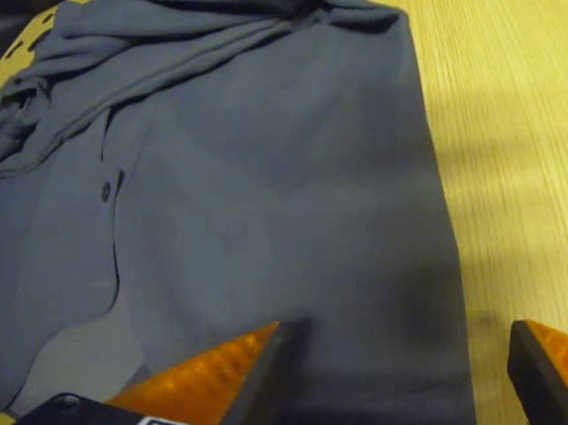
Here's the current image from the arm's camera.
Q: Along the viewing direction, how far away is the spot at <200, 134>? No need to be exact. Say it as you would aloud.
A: eleven inches
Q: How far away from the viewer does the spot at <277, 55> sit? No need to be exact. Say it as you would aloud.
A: eleven inches
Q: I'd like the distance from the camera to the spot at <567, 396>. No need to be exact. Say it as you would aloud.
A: three inches
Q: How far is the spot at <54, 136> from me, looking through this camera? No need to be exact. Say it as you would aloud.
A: thirteen inches
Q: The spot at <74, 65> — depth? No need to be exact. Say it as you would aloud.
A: fifteen inches
